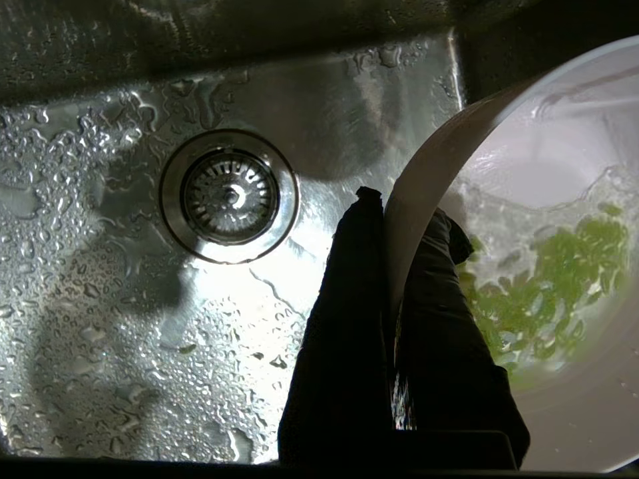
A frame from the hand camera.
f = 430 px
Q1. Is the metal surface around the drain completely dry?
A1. No, it is covered with water droplets.

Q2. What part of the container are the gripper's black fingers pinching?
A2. The gripper is holding the container by its rim and side wall.

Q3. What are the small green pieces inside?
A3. The white container

Q4. Is the camera more than 0.7 m away from the sink drain at (x=229, y=195)? Yes or no?
A4. No.

